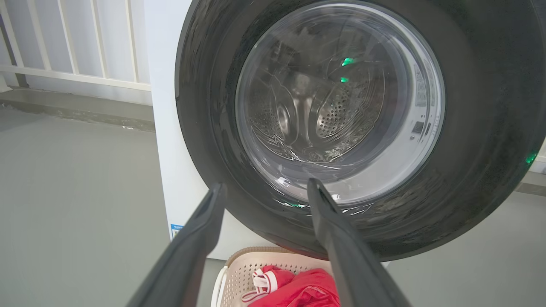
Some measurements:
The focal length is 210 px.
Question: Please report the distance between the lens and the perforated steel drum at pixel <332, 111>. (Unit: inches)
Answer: around 14.8in

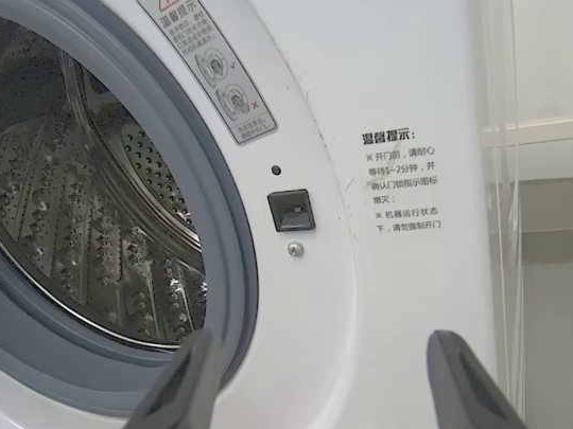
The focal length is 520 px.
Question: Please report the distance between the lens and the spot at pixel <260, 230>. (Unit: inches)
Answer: around 10.4in

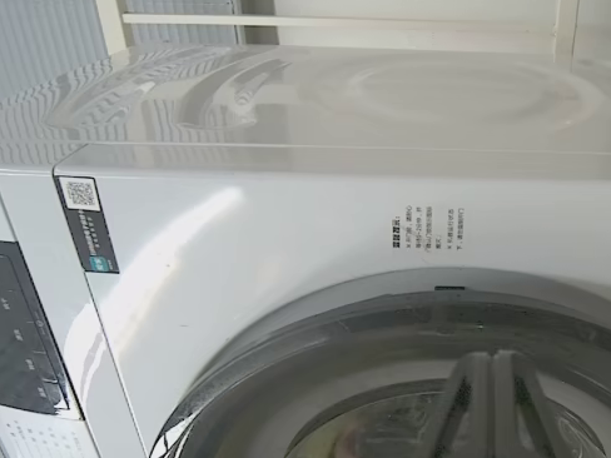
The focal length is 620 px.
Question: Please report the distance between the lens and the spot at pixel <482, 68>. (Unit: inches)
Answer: around 21.9in

